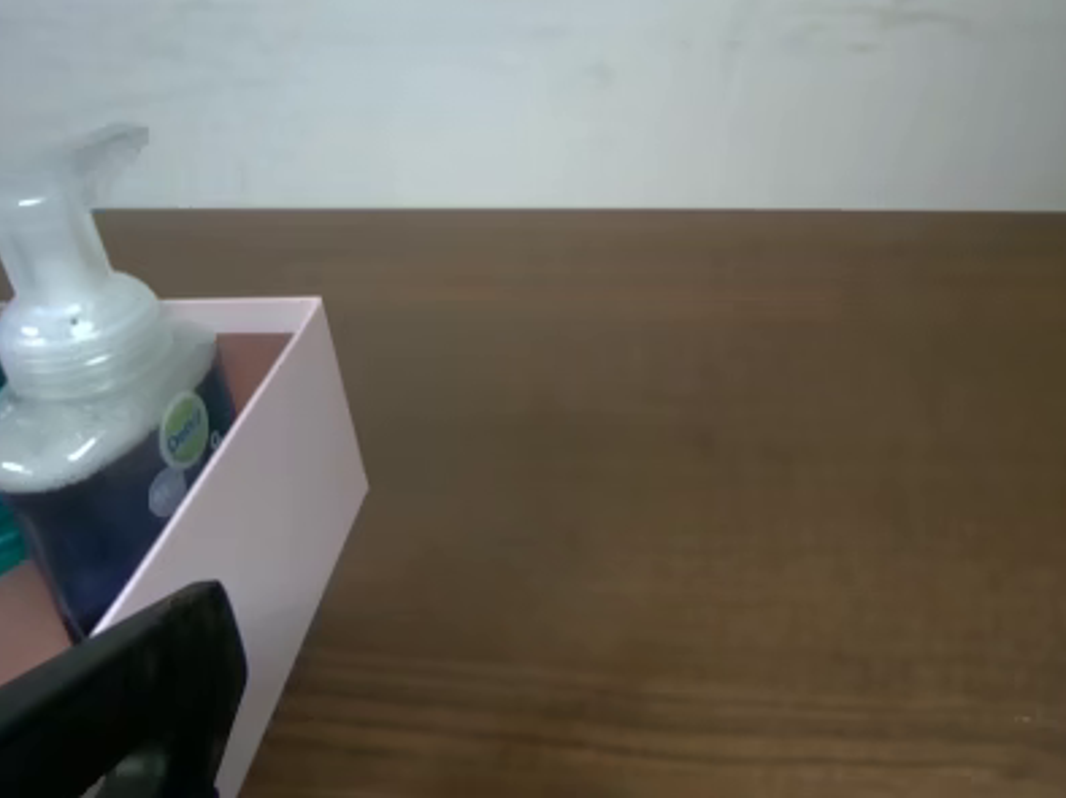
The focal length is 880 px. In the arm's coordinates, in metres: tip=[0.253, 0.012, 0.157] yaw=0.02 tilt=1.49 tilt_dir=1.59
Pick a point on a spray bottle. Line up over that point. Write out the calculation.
Spray bottle: at (74, 377)
Going straight down, the gripper lands: below the image
Gap right in the image ≈ -0.167 m
Gap up in the image ≈ 0.137 m
Image right, in the arm's axes = (cos(yaw), sin(yaw)) = (cos(0.02), sin(0.02)) = (1.000, 0.020)
Image up, in the arm's axes = (-sin(yaw), cos(yaw)) = (-0.020, 1.000)
Move = gap right × image right + gap up × image up = -0.167 × (1.000, 0.020) + 0.137 × (-0.020, 1.000) = (-0.170, 0.134) m
New position = tip + move = (0.253, 0.012) + (-0.170, 0.134) = (0.083, 0.146) m
Length of the move = √((-0.170)² + 0.134²) = 0.216 m
Lined up to begin with (within 0.02 m)? 0.216 ≥ 0.02, so no
